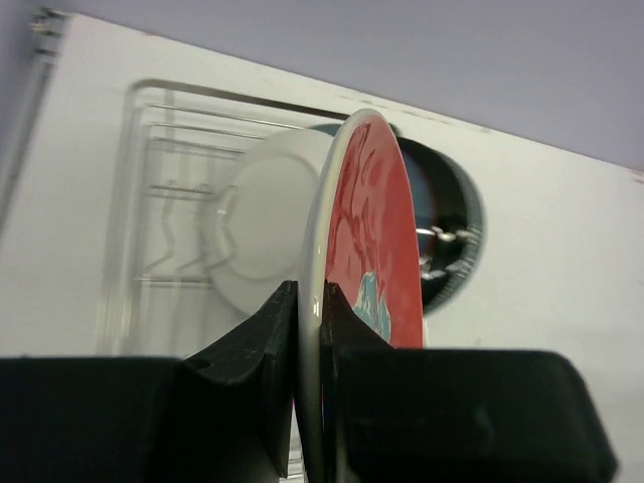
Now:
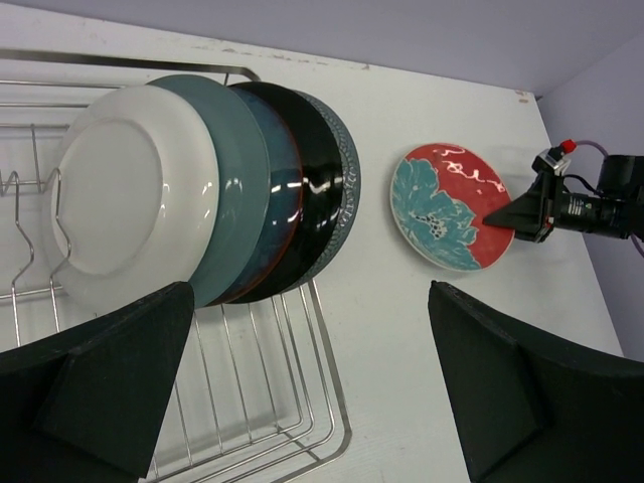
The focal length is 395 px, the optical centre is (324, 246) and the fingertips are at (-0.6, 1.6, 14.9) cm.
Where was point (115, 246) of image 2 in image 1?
[270, 257]
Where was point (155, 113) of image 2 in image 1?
[320, 153]
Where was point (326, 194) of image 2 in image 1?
[450, 246]
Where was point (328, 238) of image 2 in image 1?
[443, 286]
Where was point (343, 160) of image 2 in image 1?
[468, 217]
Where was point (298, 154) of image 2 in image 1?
[435, 206]
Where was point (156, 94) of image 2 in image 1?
[322, 138]
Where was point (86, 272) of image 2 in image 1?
[239, 274]
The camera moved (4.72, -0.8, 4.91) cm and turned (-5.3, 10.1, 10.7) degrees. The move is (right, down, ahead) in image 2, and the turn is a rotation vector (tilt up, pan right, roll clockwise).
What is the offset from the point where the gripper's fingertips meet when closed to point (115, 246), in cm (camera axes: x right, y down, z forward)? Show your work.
Same point in image 1: (270, 257)
Lens distortion: small
Without the rotation = (270, 257) rotated by (5.3, -10.1, -10.7) degrees = (197, 237)
Shift in x = 197 − 115 = 82 px
Pixels from centre = 197 − 324 = -127 px
Depth = (focal length × move right − pixels from centre × move ahead) ÷ shift = (395 × 4.72 − (-127) × 4.91) ÷ 82 = (1864.4 − (-623.57)) ÷ 82 = 2487.97 ÷ 82 = 30.3 cm
Right of the camera ≈ -16.3 cm
Down from the camera ≈ -0.1 cm
Offset = (right, down, depth) − fingertips = (-16.3, -0.1, 30.3) − (-0.6, 1.6, 14.9) = (-15.7, -1.7, 15.4) cm
Between the fingers? no
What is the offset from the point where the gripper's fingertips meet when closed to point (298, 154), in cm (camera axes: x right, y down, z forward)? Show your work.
Same point in image 1: (435, 206)
Lens distortion: small
Without the rotation = (435, 206) rotated by (5.3, -10.1, -10.7) degrees = (352, 157)
Shift in x = 352 − 298 = 54 px
Pixels from centre = 352 − 324 = 28 px
Depth = (focal length × move right − pixels from centre × move ahead) ÷ shift = (395 × 4.72 − 28 × 4.91) ÷ 54 = (1864.4 − 137.48) ÷ 54 = 1726.92 ÷ 54 = 32.0 cm
Right of the camera = (x − centre x) × depth ÷ focal length = (298 − 324) × 32.0 ÷ 395 = -2.1 cm
Down from the camera = (y − centre y) × depth ÷ focal length = (154 − 246) × 32.0 ÷ 395 = -7.5 cm
Offset = (right, down, depth) − fingertips = (-2.1, -7.5, 32.0) − (-0.6, 1.6, 14.9) = (-1.5, -9.1, 17.1) cm
Between the fingers? no
